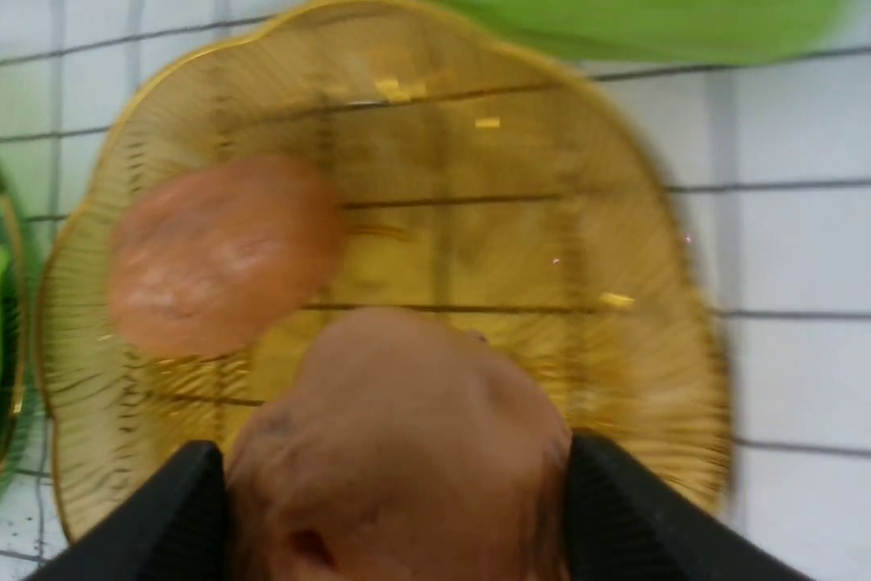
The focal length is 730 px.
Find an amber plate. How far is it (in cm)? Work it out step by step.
Pixel: (518, 239)
Opposite edges: (43, 277), (685, 247)
Size in pixels = sqrt((685 - 43)**2 + (277 - 247)**2) = 643 px
Actual size ~ 23.8 cm
Distance = focal length * actual size / size in pixels = 730 * 23.8 / 643 = 27.0 cm
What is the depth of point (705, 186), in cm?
23.8
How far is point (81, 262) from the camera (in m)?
0.299
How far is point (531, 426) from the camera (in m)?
0.113
